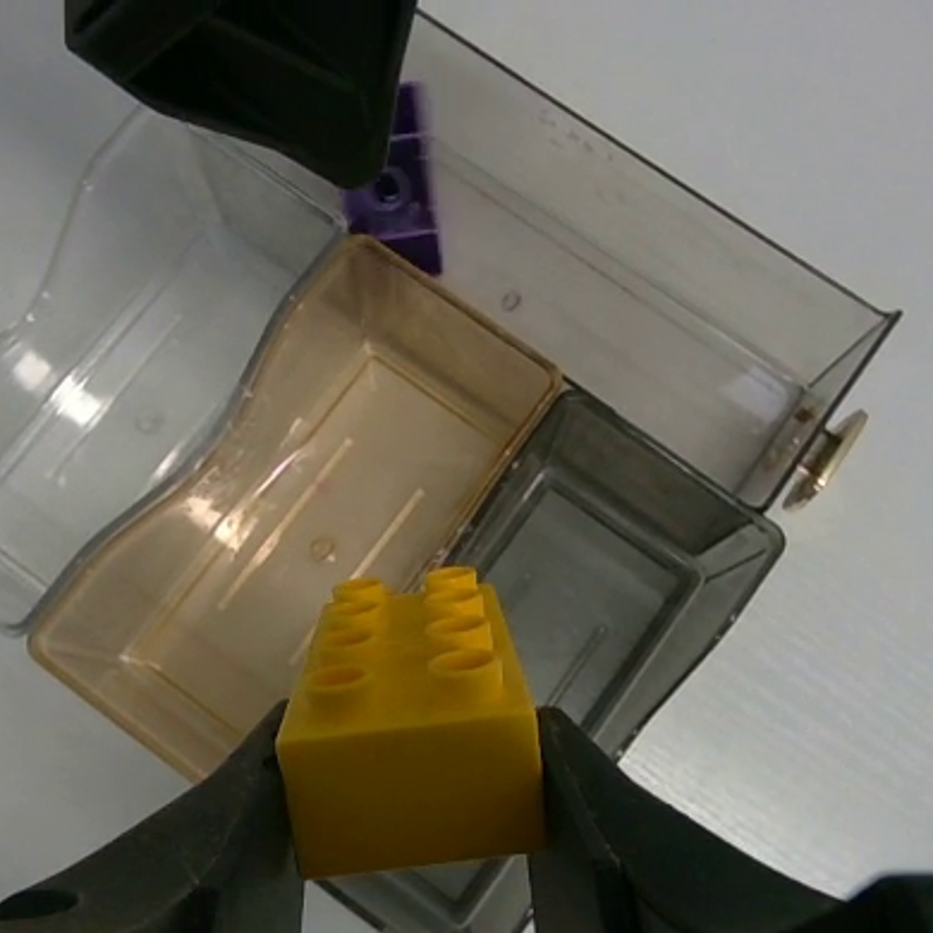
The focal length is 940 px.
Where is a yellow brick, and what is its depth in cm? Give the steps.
Pixel: (405, 747)
Edges: (278, 738), (531, 703)
Size in pixels = √((531 - 278)² + (738 - 703)²) = 255 px
True size ≈ 3.1 cm
Depth = focal length × true size / size in pixels = 940 × 3.1 / 255 = 11.4 cm
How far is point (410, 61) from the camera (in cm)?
33.6
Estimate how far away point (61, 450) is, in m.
0.339
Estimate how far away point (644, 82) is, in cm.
36.6
